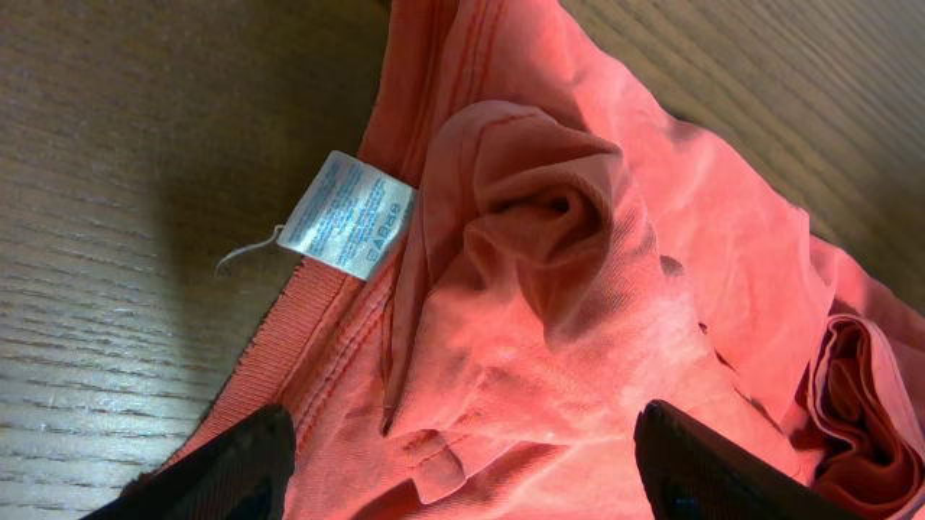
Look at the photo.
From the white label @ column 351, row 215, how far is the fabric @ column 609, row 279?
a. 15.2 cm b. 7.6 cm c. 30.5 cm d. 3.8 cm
b
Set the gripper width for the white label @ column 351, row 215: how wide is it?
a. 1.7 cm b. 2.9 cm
b
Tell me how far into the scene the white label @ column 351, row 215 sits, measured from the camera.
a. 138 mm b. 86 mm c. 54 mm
a
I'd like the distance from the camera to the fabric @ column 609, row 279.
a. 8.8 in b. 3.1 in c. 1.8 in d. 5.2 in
d
